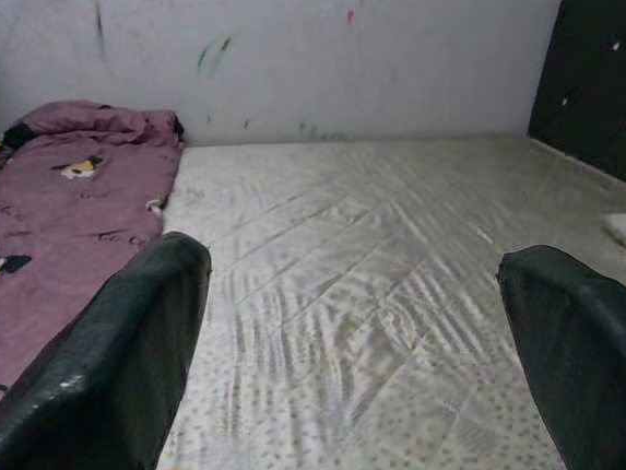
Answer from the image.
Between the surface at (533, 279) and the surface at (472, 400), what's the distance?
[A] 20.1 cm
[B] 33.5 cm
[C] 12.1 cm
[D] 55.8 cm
D
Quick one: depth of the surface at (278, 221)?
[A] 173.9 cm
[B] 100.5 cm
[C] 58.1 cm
B
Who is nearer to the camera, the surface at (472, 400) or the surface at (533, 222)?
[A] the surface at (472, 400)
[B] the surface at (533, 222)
A
